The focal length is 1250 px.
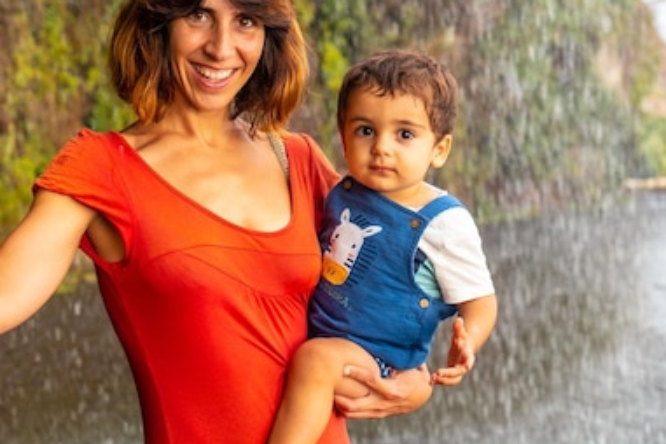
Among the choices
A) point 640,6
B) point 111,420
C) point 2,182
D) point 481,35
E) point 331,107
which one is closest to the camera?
point 111,420

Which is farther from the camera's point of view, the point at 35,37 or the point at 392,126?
the point at 35,37

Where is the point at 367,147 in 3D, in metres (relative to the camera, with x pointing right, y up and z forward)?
(0.06, 0.13, 2.13)

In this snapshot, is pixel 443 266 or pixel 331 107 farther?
pixel 331 107

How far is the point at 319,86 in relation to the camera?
1384 centimetres

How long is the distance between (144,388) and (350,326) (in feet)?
1.18

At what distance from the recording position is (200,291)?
188cm

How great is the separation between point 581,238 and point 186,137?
12.5m

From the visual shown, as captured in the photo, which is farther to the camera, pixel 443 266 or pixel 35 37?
pixel 35 37

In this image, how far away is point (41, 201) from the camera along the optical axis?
1805mm

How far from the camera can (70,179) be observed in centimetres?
181

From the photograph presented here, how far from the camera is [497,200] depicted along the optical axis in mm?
16751

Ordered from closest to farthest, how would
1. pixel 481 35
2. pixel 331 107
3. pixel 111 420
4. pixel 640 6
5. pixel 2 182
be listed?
1. pixel 111 420
2. pixel 2 182
3. pixel 331 107
4. pixel 481 35
5. pixel 640 6

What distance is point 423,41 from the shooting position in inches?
616

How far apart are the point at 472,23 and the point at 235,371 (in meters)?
14.8

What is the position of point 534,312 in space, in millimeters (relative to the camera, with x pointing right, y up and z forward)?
(1496, -669, 9500)

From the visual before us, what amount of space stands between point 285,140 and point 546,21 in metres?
15.8

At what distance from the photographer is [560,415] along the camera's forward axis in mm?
6613

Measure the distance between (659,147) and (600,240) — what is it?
981cm

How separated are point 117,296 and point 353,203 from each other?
0.45m

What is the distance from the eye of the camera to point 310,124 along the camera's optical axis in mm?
13418

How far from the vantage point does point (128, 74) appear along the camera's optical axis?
2.00m

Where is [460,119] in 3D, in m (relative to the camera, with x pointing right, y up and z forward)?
(1.64, 1.31, 16.17)
